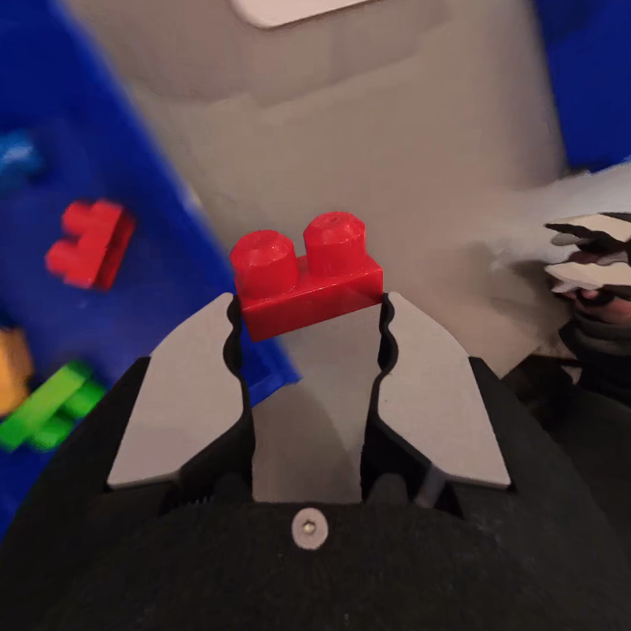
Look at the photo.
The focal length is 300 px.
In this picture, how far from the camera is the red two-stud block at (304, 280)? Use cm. Somewhere near 13.1 centimetres.
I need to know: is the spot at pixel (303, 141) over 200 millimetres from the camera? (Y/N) Y
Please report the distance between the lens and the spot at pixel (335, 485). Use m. It's about 0.341 metres away.
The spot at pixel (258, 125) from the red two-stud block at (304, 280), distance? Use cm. The distance is about 24.9 centimetres.
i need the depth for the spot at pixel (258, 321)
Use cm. Looks like 12.6 centimetres.
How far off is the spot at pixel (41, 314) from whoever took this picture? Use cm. Looks like 24.6 centimetres.
